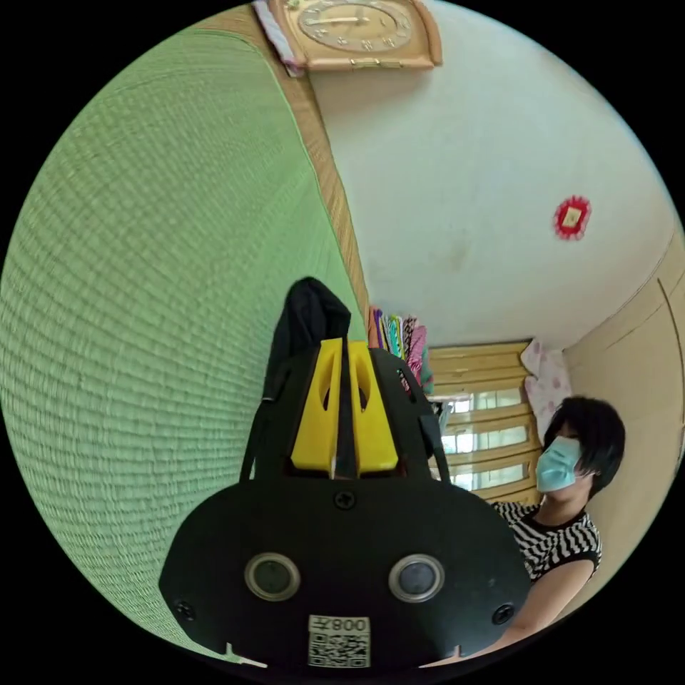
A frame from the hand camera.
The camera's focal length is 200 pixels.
Measured from the camera, the spot at pixel column 474, row 357 is 146.8 cm away.
Between the spot at pixel column 500, row 359 and the spot at pixel column 185, row 331, the one lying at greater depth is the spot at pixel column 500, row 359.
In this image, the depth of the spot at pixel column 233, row 343 is roughly 14.2 cm.
Between the spot at pixel column 488, row 495 and the spot at pixel column 217, row 242, the one closer to the camera is the spot at pixel column 217, row 242.
From where the picture was taken, the spot at pixel column 468, row 210 is about 49.9 cm away.
